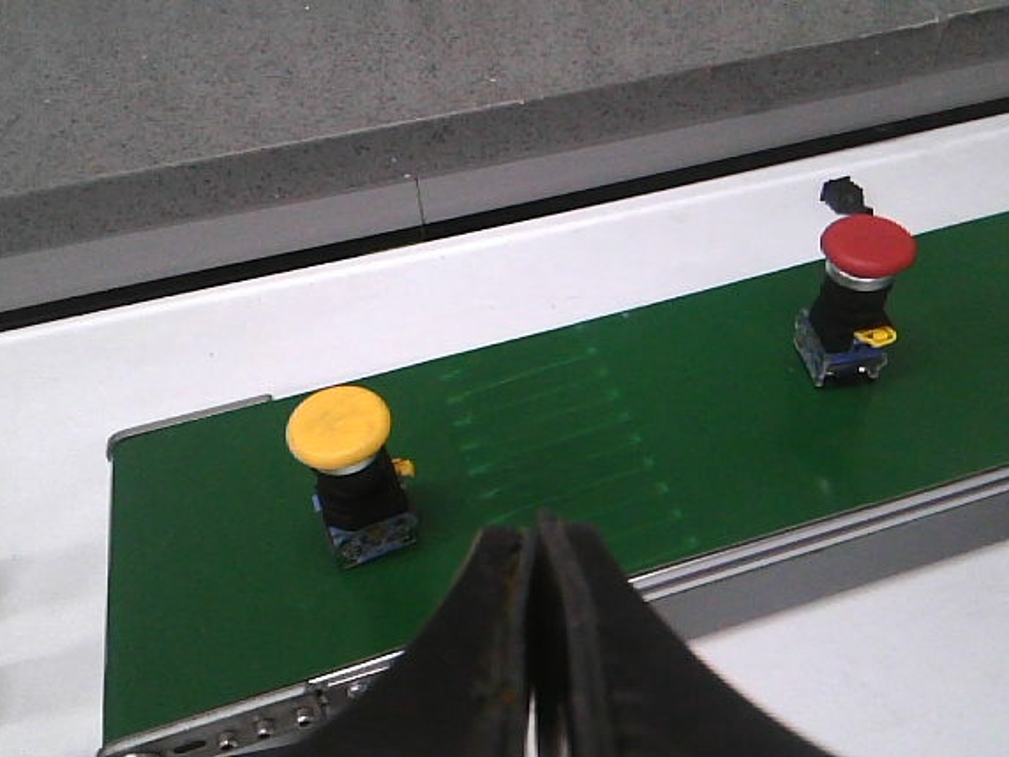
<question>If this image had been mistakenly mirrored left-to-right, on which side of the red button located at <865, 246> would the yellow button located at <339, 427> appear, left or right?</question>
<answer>right</answer>
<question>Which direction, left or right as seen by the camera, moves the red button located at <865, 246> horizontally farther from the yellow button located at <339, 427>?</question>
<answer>right</answer>
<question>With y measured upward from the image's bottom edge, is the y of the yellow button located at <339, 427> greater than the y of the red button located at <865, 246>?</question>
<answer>no</answer>
